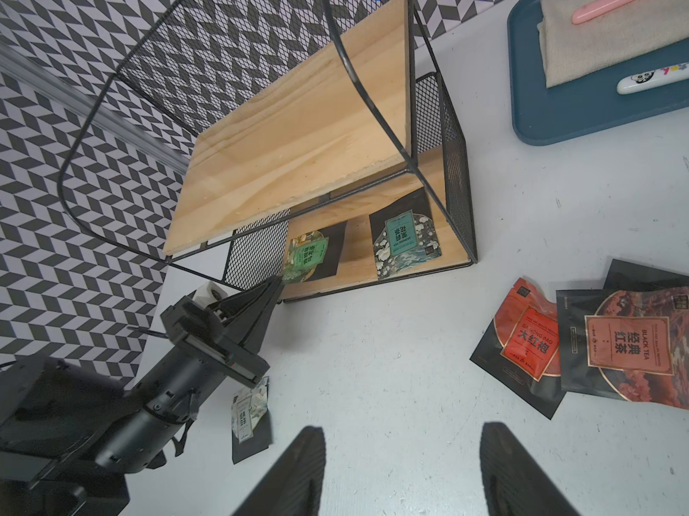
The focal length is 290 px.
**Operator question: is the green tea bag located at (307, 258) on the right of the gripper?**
No

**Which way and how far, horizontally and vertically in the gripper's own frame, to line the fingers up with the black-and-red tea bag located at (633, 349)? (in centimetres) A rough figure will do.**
Right: 18 centimetres / down: 5 centimetres

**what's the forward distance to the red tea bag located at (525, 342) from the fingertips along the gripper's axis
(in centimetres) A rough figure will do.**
14 centimetres

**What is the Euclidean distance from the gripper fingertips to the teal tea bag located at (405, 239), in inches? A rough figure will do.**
10 inches

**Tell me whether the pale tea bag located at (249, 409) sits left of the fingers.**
Yes

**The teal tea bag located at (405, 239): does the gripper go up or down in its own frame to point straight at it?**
Down

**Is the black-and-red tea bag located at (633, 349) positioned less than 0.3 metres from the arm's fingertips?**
Yes

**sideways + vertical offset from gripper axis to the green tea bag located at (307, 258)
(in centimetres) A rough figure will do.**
Left: 10 centimetres / down: 8 centimetres

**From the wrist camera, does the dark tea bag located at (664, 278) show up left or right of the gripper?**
Right

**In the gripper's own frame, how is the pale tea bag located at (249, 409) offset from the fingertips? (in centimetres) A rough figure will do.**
Left: 17 centimetres / down: 24 centimetres / forward: 20 centimetres

